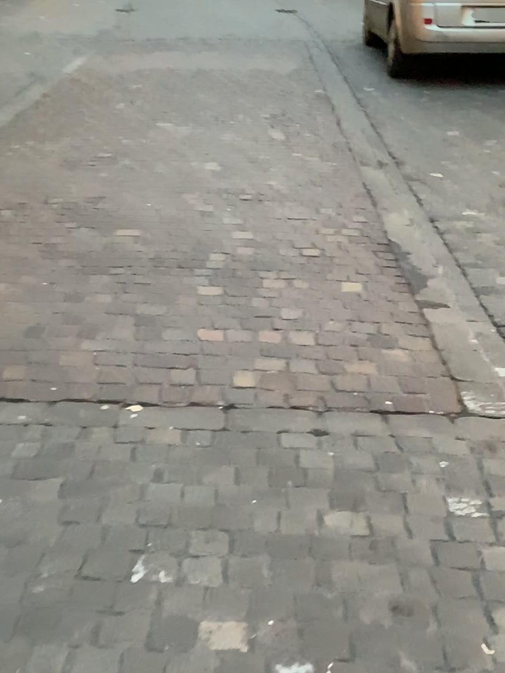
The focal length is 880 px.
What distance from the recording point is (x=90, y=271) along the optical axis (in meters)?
3.82

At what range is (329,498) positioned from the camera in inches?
89.8

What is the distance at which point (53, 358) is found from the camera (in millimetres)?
2994

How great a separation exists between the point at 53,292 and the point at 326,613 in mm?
2127

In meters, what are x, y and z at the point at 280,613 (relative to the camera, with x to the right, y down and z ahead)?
(0.06, 0.59, 1.85)

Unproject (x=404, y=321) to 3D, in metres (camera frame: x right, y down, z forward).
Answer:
(0.58, -0.06, 3.43)

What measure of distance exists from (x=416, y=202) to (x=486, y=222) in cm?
46

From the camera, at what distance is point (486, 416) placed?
2755 millimetres

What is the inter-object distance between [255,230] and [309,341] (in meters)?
1.34

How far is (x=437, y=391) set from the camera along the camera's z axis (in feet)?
9.49

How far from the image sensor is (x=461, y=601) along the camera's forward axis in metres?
1.93

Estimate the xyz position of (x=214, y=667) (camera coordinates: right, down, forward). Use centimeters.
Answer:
(-7, 65, 170)

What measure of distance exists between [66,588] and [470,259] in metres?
2.83

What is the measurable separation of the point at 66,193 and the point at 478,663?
3.85m

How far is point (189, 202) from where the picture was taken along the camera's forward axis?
15.9 ft

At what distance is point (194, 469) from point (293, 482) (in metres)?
0.27

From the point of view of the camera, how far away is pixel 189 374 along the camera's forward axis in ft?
9.55

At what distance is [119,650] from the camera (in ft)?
5.66
